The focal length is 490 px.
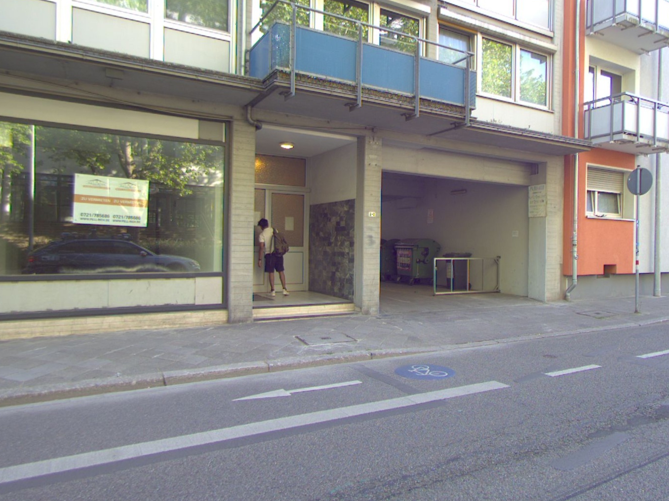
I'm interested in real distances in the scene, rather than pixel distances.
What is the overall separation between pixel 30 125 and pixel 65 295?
96.1 inches

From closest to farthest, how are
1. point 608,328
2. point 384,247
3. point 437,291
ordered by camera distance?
point 608,328, point 437,291, point 384,247

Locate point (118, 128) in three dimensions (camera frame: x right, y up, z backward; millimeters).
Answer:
(-3248, 1772, -7487)

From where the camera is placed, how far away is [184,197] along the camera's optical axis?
11.4 metres

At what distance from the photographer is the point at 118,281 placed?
7614mm

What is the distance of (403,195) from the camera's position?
16836mm

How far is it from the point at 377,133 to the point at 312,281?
12.7 ft

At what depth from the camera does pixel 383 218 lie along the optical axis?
1859 centimetres

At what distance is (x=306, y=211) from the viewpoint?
454 inches

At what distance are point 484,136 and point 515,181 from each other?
98.5 inches

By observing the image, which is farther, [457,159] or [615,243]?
[615,243]

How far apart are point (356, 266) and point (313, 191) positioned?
8.64 feet

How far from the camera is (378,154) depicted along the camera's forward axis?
1019cm

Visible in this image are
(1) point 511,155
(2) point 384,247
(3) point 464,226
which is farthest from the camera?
(2) point 384,247

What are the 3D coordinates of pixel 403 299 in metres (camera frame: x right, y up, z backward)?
(1.55, -1.05, -10.88)

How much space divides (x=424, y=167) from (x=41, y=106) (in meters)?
7.18

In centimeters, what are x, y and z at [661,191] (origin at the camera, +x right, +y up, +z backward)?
(977, 171, -1393)

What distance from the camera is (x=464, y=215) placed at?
14531 mm

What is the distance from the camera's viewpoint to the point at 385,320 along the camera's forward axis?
28.8 ft

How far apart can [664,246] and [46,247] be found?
21.6 meters

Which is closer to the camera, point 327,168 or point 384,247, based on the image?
point 327,168

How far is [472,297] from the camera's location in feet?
37.6

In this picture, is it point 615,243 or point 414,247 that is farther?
point 414,247
